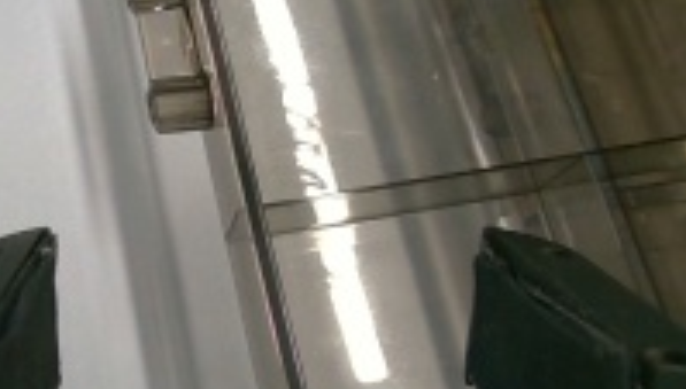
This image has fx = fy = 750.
Operator: For this image, determine the depth of pixel (356, 115).
Robot: Roughly 19.9 centimetres.
Operator: Estimate depth: pixel (129, 191).
Robot: 17.0 centimetres.
Operator: How far is pixel (446, 249) from me, looking through this camera?
Robot: Its depth is about 19.3 centimetres.
Operator: What's the range from the camera to pixel (515, 197)?
Robot: 20.4 centimetres or so.
